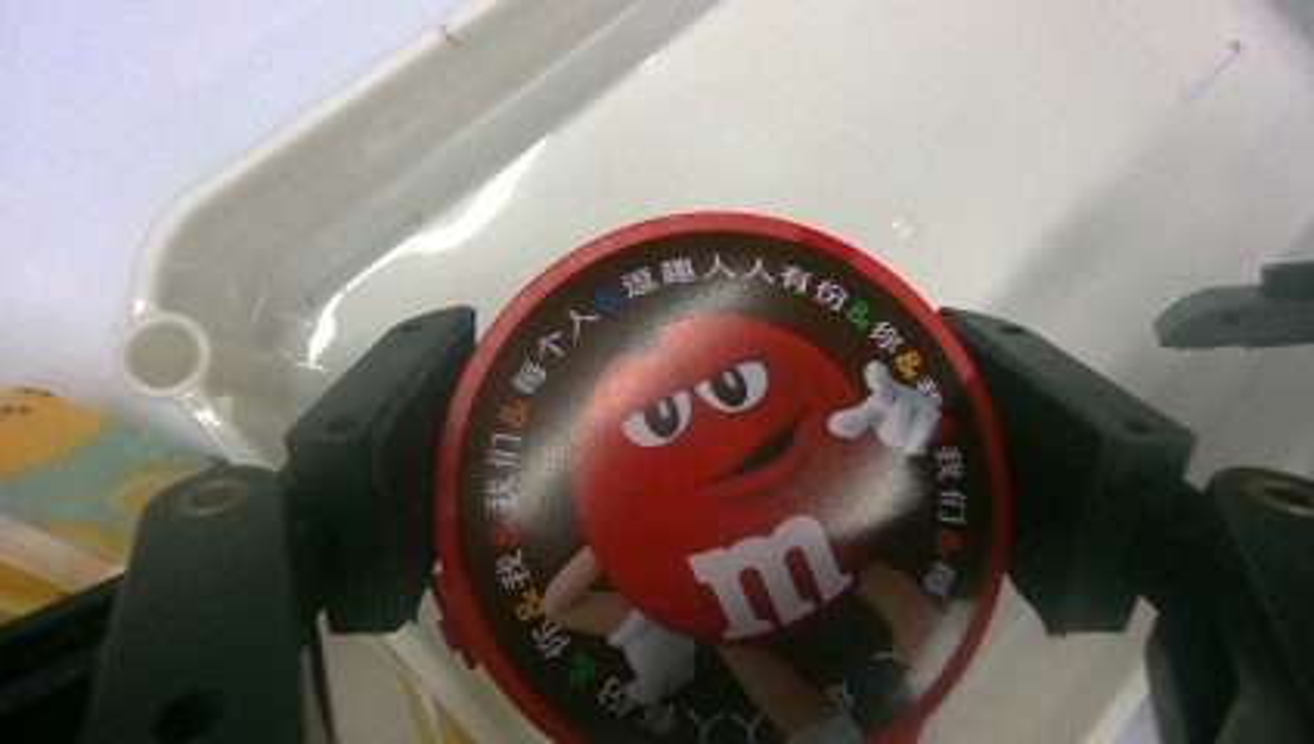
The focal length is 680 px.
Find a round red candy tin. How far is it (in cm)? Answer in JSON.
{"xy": [723, 500], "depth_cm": 8.1}
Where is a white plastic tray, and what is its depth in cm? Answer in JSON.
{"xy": [1052, 147], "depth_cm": 20.4}
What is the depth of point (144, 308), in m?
0.125
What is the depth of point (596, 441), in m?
0.081
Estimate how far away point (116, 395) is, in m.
0.155
